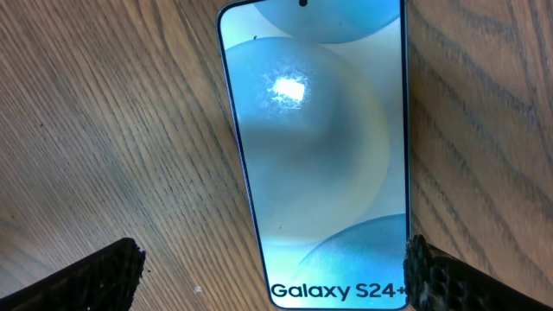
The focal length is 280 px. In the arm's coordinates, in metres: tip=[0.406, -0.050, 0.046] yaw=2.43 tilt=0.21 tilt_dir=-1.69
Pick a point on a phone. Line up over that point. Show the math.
Phone: pixel (314, 52)
Spot straight below the gripper: (285, 202)
Error right in the picture: about 0.011 m
Error up in the picture: about 0.067 m
Picture right, in the arm's axes = (cos(yaw), sin(yaw)) = (cos(2.43), sin(2.43)) = (-0.757, 0.653)
Picture up, in the arm's axes = (-sin(yaw), cos(yaw)) = (-0.653, -0.757)
Move = error right * picture right + error up * picture up = 0.011 * (-0.757, 0.653) + 0.067 * (-0.653, -0.757) = (-0.052, -0.044) m
New position = tip + move = (0.406, -0.050) + (-0.052, -0.044) = (0.354, -0.094) m
Length of the move = sqrt((-0.052)^2 + (-0.044)^2) = 0.068 m
Already lined up (within 0.02 m)? 0.068 >= 0.02, so no
